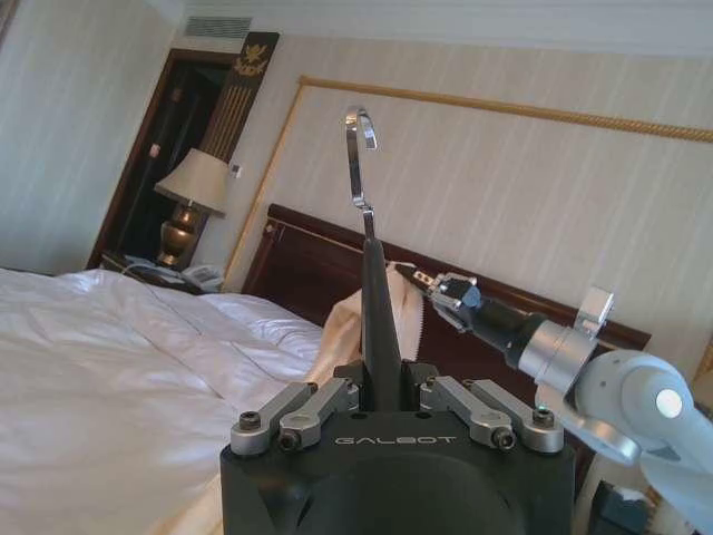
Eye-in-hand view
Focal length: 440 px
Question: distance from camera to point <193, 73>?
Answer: 3.56 m

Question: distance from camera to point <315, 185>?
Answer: 2.51 m

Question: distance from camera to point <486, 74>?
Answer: 2.14 m

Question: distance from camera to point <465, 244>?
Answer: 2.02 m

